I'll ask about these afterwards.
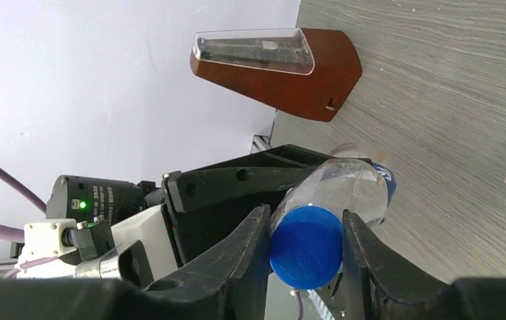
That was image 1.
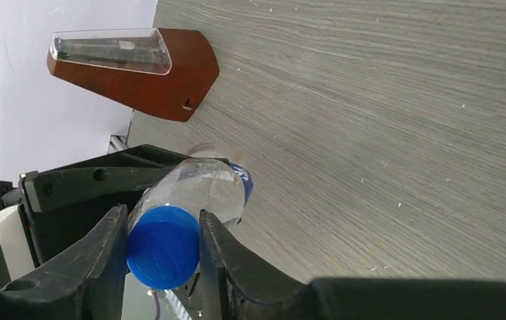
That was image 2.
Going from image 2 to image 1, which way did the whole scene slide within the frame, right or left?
Right

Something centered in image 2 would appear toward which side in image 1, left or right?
Right

